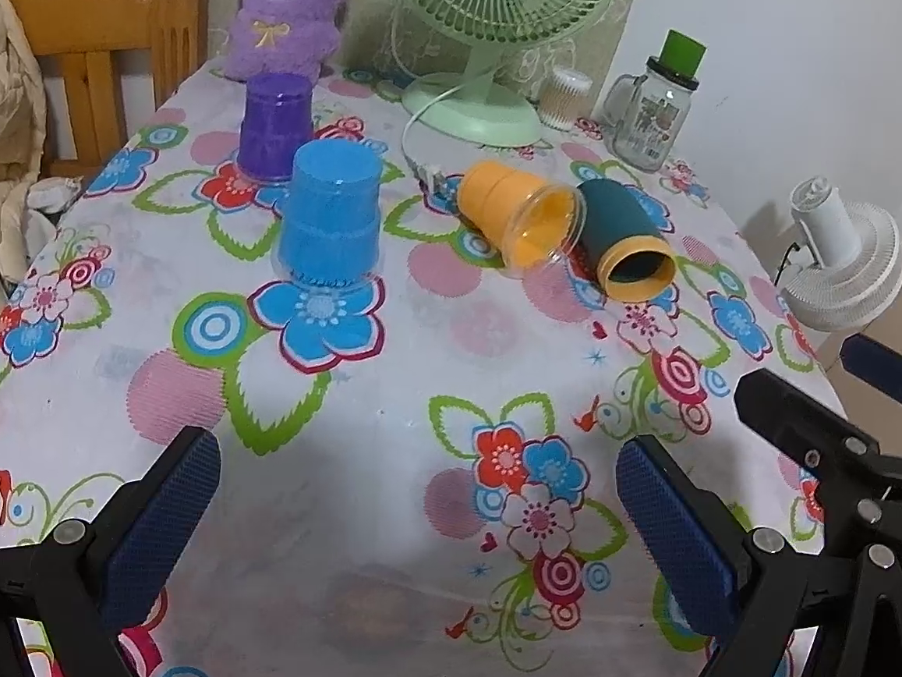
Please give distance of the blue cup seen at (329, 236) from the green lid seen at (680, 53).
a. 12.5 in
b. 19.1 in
b
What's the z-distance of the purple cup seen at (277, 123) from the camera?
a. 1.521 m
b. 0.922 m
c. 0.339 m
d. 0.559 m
c
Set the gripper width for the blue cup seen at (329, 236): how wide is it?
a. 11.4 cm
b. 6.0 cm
b
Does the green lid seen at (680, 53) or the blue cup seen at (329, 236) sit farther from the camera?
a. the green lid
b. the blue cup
a
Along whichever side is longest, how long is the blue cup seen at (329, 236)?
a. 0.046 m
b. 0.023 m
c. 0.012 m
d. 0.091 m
d
